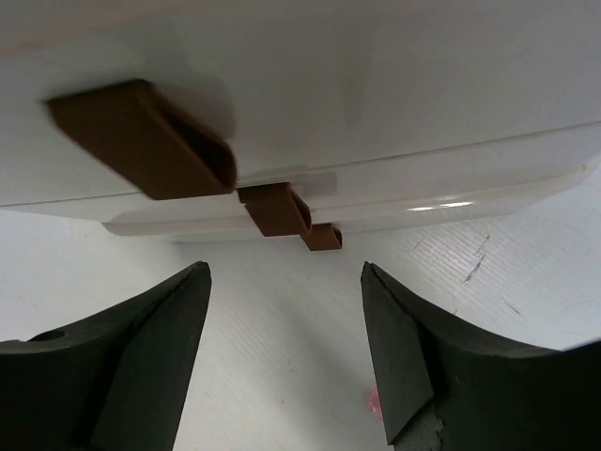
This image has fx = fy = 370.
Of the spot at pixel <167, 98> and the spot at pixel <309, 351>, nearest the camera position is the spot at pixel <167, 98>.
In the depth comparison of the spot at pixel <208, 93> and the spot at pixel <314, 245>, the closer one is the spot at pixel <208, 93>.
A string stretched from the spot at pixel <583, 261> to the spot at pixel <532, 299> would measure 37 millimeters.
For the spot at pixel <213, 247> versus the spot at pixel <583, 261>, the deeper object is the spot at pixel <213, 247>.
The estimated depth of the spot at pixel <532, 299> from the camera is 228 millimeters.
